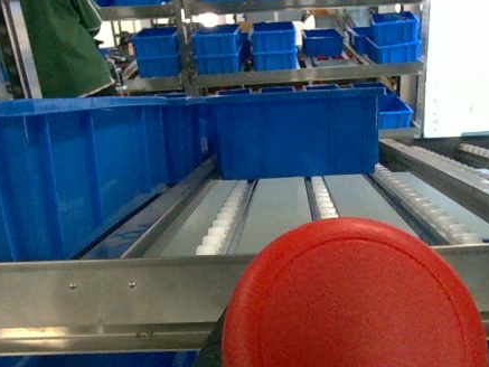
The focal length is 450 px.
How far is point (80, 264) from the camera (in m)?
0.41
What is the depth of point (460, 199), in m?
0.71
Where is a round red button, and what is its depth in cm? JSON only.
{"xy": [357, 339], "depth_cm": 6.4}
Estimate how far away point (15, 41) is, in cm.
100.4
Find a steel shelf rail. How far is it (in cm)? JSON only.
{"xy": [71, 300], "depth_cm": 42.2}
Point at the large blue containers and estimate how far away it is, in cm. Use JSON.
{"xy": [47, 170], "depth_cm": 42.8}
